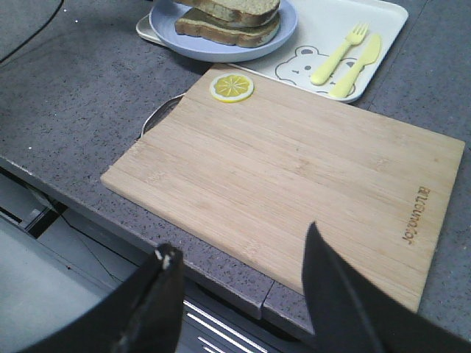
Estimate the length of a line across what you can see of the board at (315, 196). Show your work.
Actual size ≈ 32.6 cm
Endpoints: (139, 140), (438, 235)
Apparent size = √((438 − 139)² + (235 − 140)²) = 314 px
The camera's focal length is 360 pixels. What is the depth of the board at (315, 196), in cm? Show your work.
Depth = focal length × actual size ÷ apparent size = 360 × 32.6 ÷ 314 = 37.4 cm
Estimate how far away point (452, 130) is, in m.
0.44
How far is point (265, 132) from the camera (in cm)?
42.6
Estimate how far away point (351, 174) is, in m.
0.38
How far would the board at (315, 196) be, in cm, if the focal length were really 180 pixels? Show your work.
Depth = focal length × actual size ÷ apparent size = 180 × 32.6 ÷ 314 = 18.7 cm
